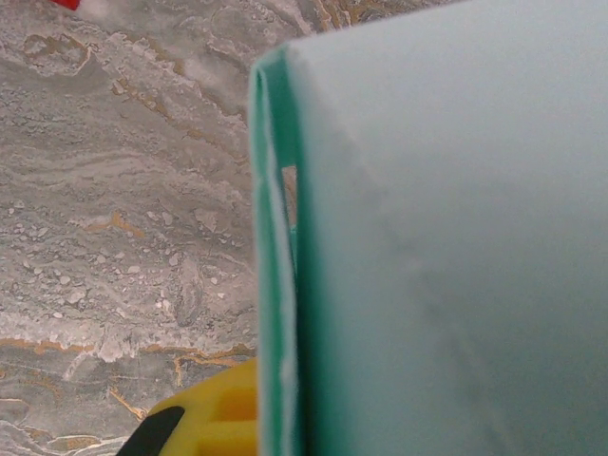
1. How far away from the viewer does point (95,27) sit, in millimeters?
About 146 mm
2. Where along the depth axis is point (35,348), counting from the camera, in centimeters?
About 13.8 cm
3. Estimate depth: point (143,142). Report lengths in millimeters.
About 151 mm
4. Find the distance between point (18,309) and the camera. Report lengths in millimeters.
About 137 mm
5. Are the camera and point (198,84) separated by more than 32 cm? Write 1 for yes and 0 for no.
0
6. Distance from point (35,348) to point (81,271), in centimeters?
About 3.2 cm
